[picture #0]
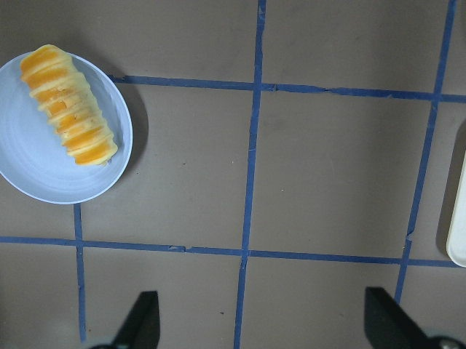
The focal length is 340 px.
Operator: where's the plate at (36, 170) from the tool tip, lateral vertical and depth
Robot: You'd move 28.9 centimeters to the left, 3.5 centimeters up and 31.4 centimeters forward.
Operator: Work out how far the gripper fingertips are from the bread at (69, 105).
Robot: 35.1 centimeters, roughly.
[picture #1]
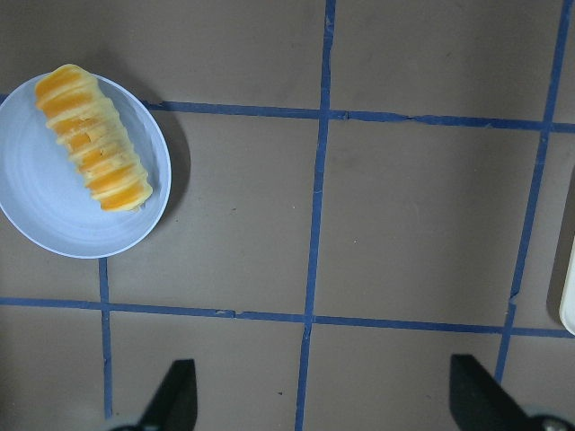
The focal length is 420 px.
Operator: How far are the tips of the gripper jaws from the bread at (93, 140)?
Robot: My estimate: 34.7 centimeters.
